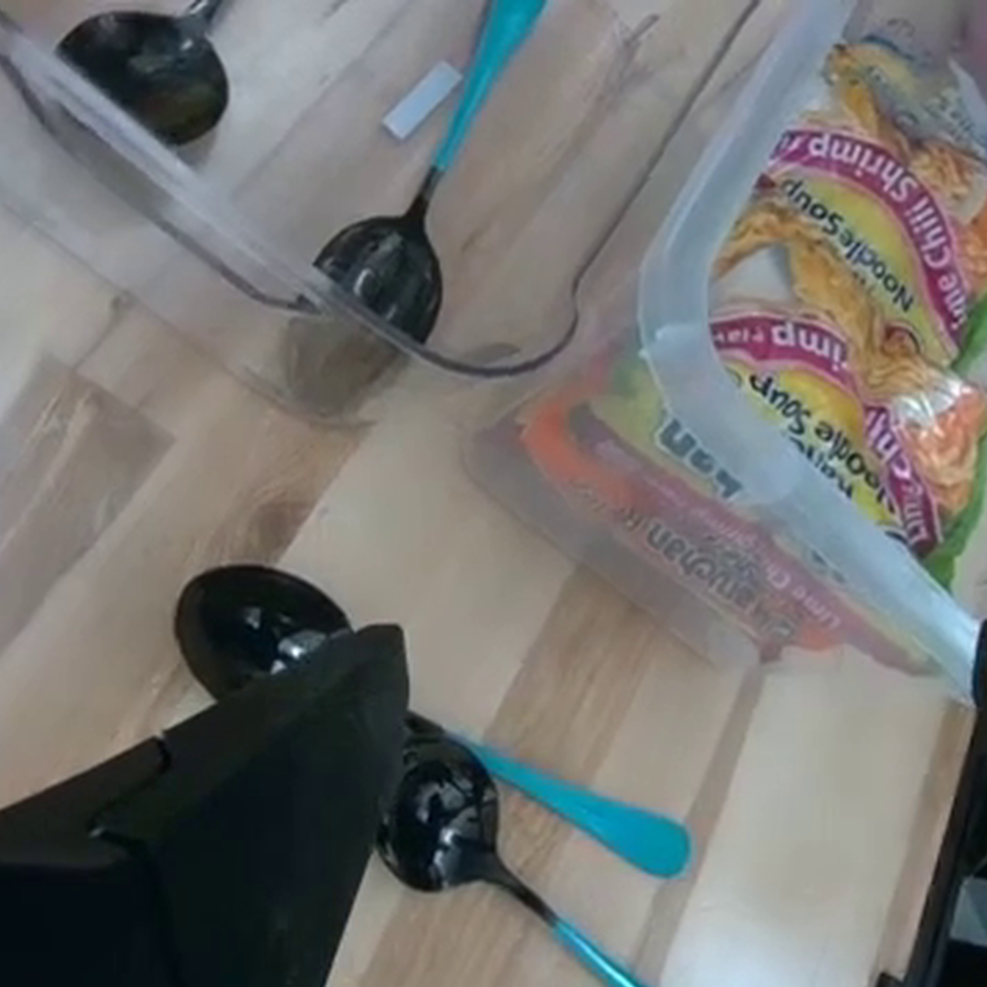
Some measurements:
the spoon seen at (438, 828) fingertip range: 7 in
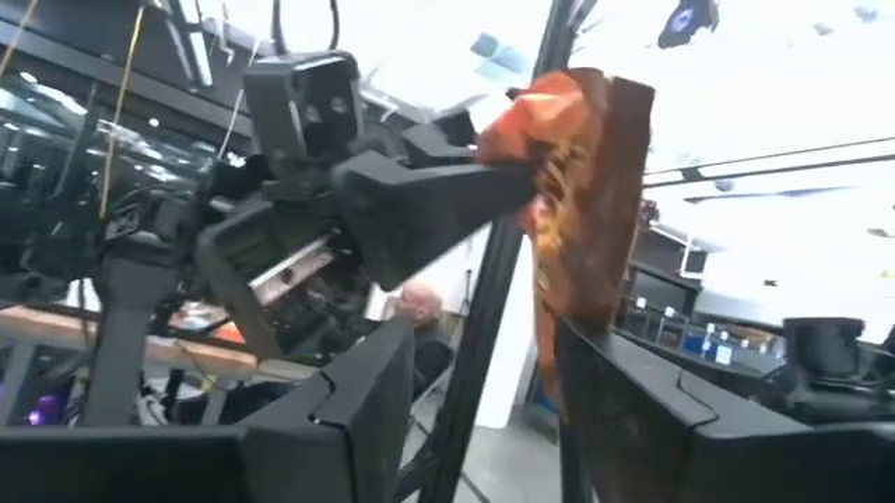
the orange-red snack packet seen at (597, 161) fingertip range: 2 in
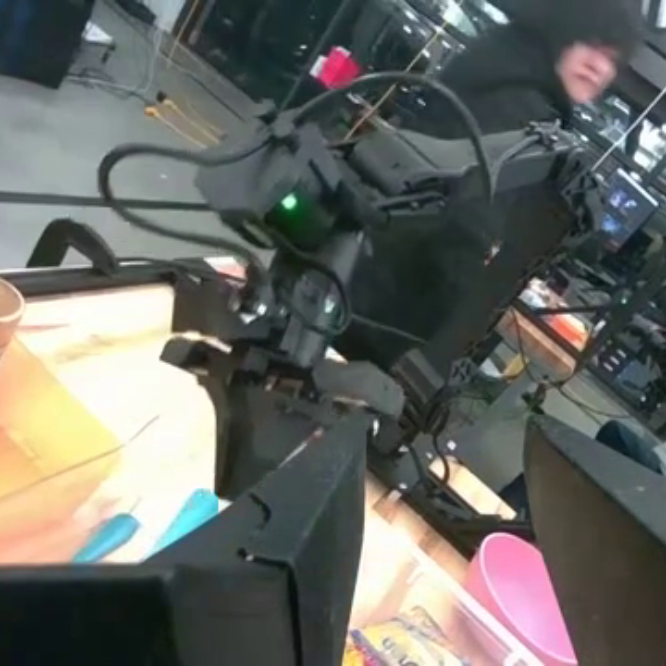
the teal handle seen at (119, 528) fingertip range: 18 in
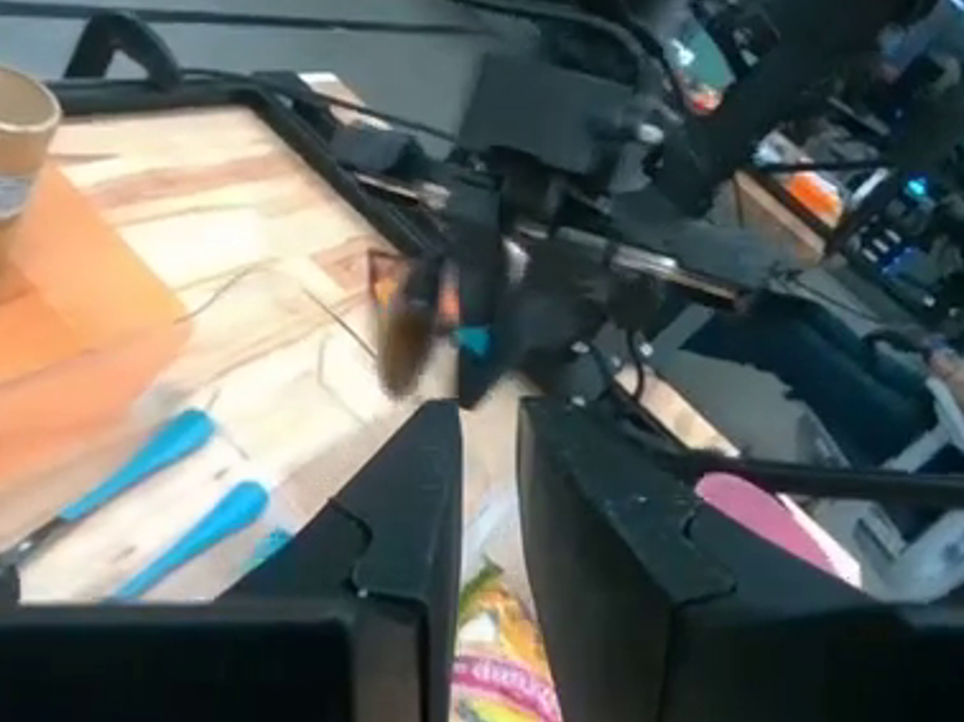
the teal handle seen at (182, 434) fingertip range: 15 in
